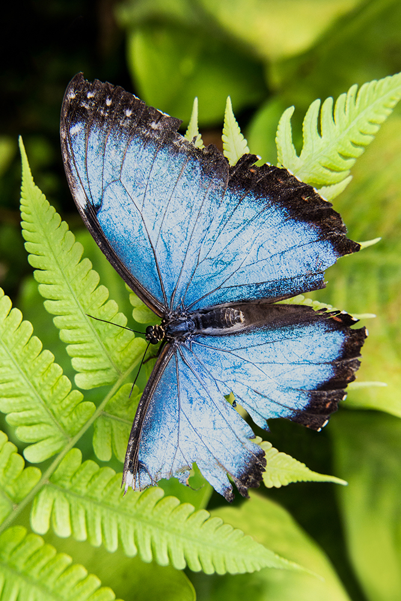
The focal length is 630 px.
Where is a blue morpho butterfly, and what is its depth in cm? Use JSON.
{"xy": [211, 284], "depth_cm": 20.2}
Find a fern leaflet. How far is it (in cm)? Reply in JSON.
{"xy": [143, 522], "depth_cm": 17.8}
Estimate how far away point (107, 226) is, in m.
0.19
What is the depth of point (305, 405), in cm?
18.9
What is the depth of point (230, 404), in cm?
18.8
